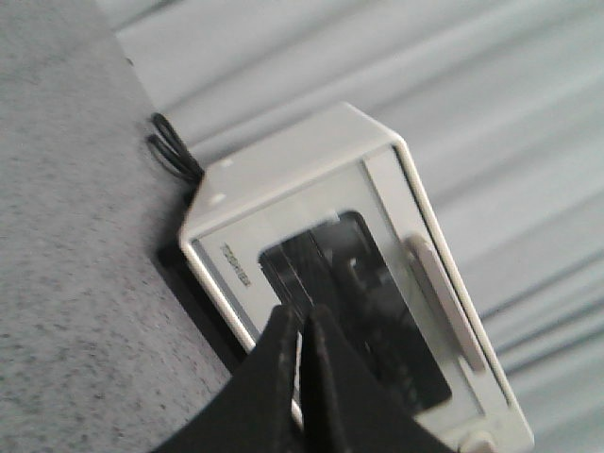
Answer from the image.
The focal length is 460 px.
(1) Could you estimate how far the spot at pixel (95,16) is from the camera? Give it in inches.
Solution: Maybe 24.2 in.
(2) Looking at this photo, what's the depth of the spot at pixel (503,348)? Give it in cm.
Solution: Its depth is about 76.7 cm.
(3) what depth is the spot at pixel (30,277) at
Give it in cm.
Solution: The depth is 23.7 cm.
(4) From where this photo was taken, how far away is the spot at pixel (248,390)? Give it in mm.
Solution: It's 76 mm away.
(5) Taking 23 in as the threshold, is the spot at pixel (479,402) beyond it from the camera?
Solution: no
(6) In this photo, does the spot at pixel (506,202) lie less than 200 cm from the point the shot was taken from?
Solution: yes
